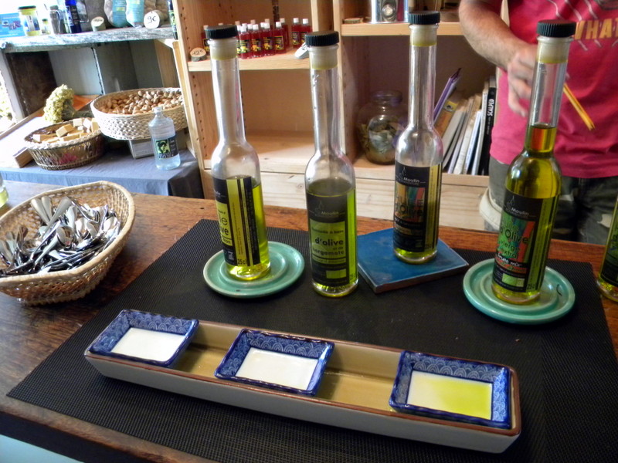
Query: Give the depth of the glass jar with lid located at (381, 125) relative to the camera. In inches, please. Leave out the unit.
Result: 65.1
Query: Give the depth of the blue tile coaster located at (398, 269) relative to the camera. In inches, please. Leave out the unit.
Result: 34.7
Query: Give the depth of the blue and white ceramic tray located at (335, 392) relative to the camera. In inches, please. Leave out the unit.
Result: 28.5
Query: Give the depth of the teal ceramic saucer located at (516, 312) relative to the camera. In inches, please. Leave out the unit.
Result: 31.2
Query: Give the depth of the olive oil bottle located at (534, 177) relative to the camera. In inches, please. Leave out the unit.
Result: 29.5
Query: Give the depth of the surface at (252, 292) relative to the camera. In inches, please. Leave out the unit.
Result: 33.7
